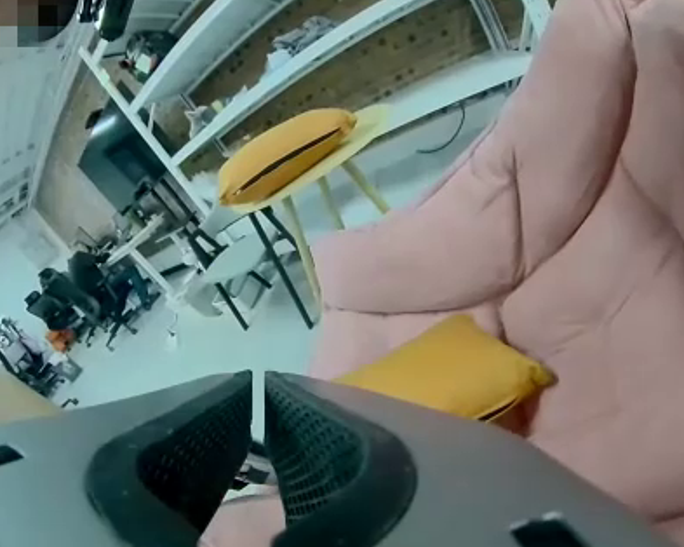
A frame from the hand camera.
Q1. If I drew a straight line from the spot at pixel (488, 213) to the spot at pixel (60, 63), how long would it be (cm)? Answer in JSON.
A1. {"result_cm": 341.5}

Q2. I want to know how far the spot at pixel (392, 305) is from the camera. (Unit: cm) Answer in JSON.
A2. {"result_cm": 52.9}

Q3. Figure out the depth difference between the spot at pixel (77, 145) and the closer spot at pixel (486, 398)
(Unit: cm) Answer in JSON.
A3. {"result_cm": 149.4}

